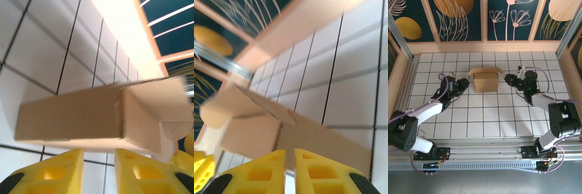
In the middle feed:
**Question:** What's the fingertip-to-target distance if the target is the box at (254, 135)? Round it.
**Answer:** 3 inches.

